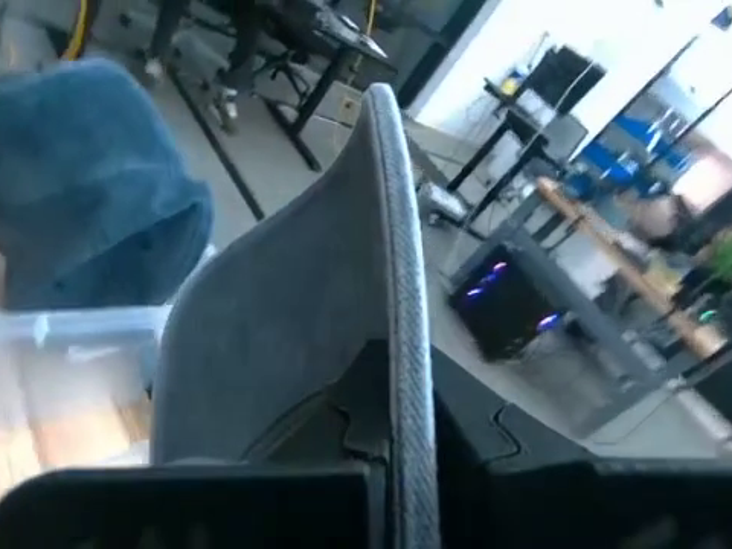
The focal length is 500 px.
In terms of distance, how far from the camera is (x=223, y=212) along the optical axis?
2.219 m

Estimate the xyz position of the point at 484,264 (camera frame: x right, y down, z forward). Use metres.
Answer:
(0.672, -0.057, 2.825)

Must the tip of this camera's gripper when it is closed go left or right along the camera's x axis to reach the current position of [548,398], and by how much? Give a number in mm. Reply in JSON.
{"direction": "right", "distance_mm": 1029}

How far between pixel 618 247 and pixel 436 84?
3.140 metres

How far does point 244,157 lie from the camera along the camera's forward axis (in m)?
2.668

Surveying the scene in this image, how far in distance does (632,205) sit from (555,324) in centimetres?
103.2

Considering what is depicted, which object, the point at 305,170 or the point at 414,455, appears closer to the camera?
the point at 414,455

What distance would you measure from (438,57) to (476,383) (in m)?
5.484

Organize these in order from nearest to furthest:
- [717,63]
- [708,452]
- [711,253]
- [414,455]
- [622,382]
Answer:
[414,455] → [711,253] → [622,382] → [708,452] → [717,63]

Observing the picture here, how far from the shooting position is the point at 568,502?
0.132 ft

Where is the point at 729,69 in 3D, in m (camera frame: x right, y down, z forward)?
(3.118, -1.761, 4.240)

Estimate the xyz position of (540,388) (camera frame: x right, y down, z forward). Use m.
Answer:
(1.009, 0.657, 2.863)

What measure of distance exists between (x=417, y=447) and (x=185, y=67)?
10.700 ft

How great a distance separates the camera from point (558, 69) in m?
3.093

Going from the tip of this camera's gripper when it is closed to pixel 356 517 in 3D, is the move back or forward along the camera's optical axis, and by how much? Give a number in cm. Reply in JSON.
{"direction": "back", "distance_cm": 7.4}

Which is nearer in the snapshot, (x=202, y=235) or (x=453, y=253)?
(x=202, y=235)

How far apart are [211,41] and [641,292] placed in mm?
2934

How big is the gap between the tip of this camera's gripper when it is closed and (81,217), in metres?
0.302

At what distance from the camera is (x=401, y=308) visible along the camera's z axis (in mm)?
85

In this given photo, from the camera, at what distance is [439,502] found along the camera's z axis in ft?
0.245

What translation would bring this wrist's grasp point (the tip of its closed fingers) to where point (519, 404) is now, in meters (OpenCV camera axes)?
(0.794, 0.665, 2.487)

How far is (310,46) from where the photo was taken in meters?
3.170

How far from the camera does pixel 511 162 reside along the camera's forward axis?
3488 mm

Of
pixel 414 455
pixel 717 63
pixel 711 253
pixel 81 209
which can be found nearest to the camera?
pixel 414 455

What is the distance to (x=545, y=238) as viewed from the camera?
315.6cm

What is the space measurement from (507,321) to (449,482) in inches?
107.54

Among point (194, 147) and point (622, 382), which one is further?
point (622, 382)
